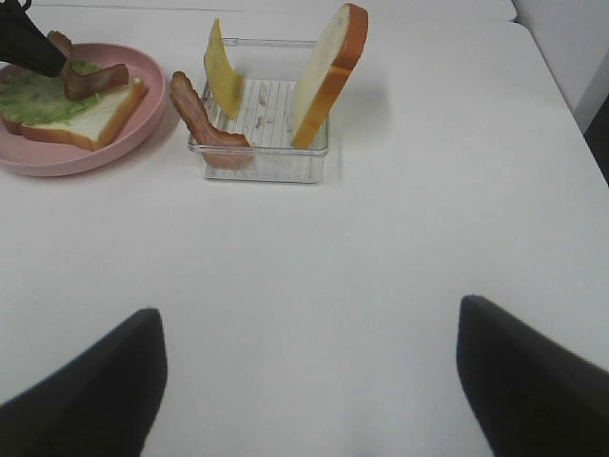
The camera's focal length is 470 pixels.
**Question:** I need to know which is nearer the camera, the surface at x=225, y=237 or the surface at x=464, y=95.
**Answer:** The surface at x=225, y=237

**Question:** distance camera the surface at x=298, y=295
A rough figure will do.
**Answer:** 39 centimetres

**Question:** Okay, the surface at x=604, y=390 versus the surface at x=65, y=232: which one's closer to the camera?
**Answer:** The surface at x=604, y=390

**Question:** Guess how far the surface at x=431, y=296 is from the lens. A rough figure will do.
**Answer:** 39 centimetres

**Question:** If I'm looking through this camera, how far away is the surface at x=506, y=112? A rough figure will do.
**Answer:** 55 centimetres

